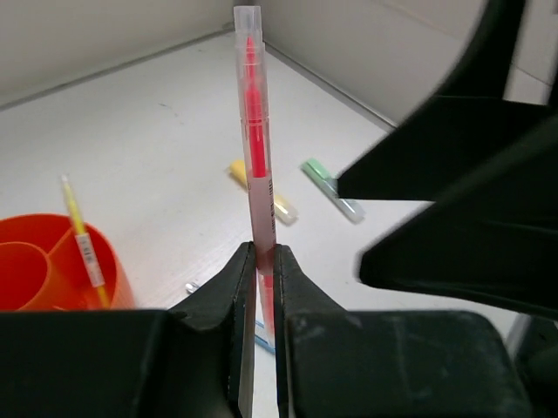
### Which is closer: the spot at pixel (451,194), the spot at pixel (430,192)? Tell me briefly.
The spot at pixel (451,194), by the look of it.

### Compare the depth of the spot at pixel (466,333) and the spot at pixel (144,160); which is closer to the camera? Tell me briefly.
The spot at pixel (466,333), I think.

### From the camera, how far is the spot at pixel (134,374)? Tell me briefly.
Maybe 31 mm.

